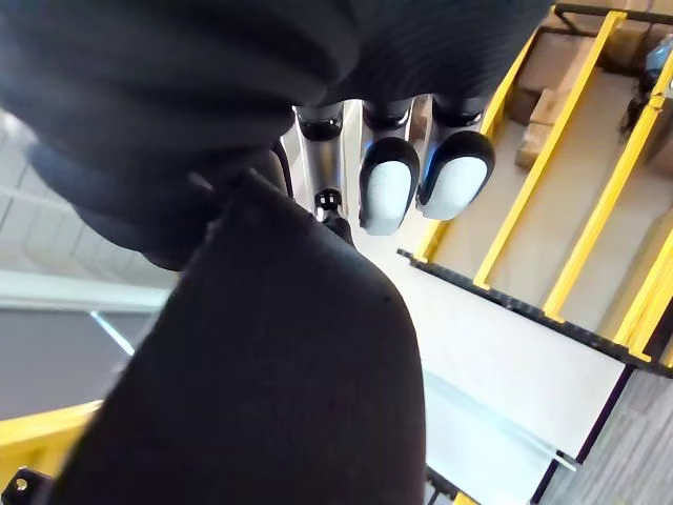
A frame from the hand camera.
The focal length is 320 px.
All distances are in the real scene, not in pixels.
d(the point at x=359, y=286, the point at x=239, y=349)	3 centimetres.
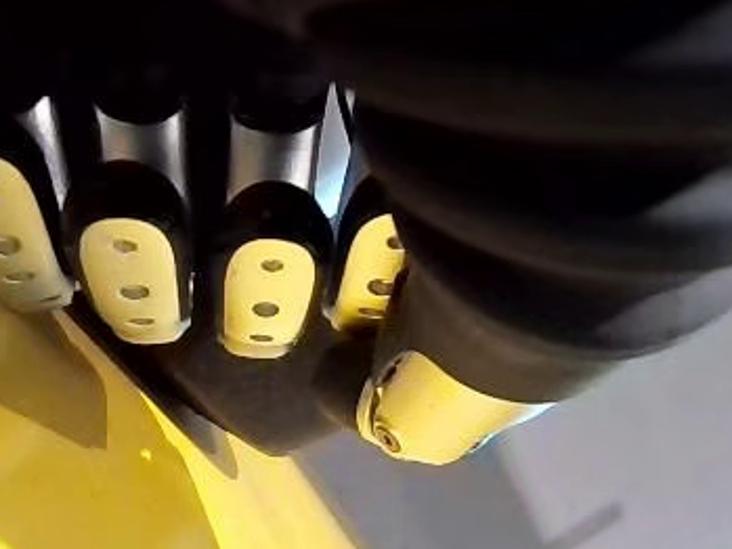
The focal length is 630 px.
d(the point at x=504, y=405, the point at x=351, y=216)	3 centimetres.
